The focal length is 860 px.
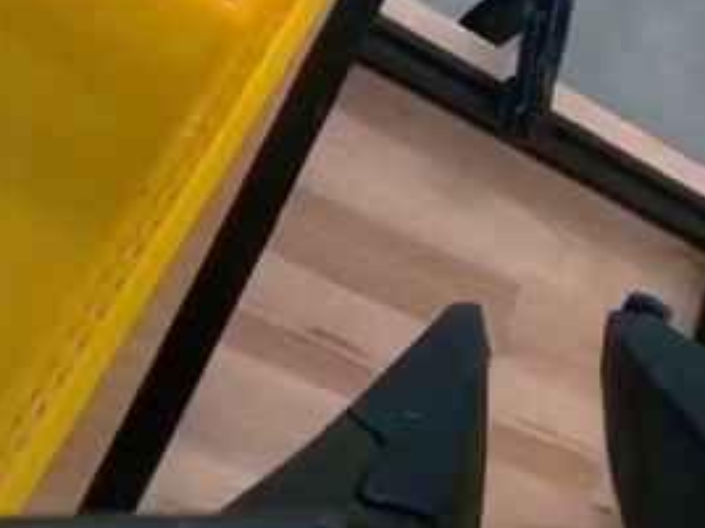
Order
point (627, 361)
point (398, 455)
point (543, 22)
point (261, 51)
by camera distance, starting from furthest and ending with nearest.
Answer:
point (543, 22), point (261, 51), point (627, 361), point (398, 455)

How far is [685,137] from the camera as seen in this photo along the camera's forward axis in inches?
55.16

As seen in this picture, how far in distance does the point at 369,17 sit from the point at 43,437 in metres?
0.118

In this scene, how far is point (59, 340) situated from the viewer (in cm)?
21.4

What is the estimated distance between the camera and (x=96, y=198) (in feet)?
0.728

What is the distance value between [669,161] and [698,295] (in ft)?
0.241

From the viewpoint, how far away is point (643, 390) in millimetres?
85

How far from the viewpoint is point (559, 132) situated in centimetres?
40.4

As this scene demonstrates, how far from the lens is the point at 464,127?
0.405 metres

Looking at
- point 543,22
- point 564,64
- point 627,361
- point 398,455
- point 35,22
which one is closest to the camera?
point 398,455

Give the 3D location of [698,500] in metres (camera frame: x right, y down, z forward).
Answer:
(0.030, 0.021, 0.072)

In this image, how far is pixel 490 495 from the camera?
1.316 feet

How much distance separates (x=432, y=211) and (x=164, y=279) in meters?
0.214

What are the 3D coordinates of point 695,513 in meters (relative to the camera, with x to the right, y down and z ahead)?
(0.030, 0.022, 0.073)

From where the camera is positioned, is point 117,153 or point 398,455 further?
point 117,153

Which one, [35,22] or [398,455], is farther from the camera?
[35,22]

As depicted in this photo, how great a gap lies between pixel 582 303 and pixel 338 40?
256 mm

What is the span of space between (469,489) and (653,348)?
0.083ft

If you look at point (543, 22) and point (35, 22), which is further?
point (543, 22)

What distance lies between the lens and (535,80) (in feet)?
1.253

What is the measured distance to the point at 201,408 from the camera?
373 millimetres

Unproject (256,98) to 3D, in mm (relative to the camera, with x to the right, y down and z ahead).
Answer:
(-19, -34, 177)

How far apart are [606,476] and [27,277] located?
0.302 m
